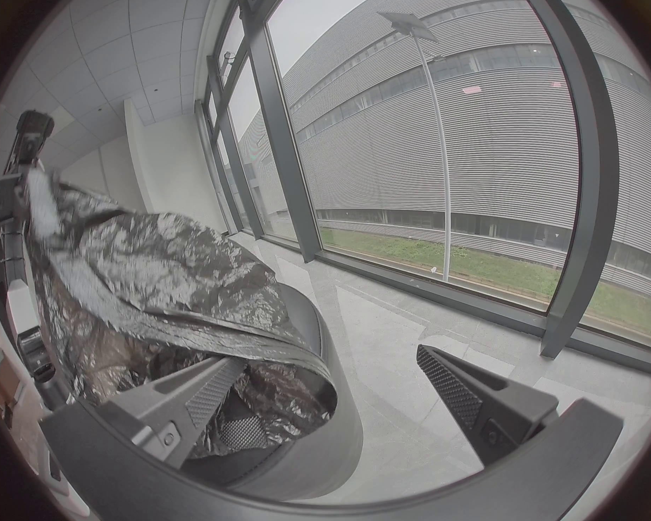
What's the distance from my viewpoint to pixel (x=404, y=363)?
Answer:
~53.9 cm
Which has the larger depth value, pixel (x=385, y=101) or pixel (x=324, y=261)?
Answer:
pixel (x=324, y=261)
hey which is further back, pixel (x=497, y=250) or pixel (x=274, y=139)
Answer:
pixel (x=274, y=139)
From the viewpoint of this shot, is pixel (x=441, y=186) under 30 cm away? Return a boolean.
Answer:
false
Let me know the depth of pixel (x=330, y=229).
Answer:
~125.4 cm
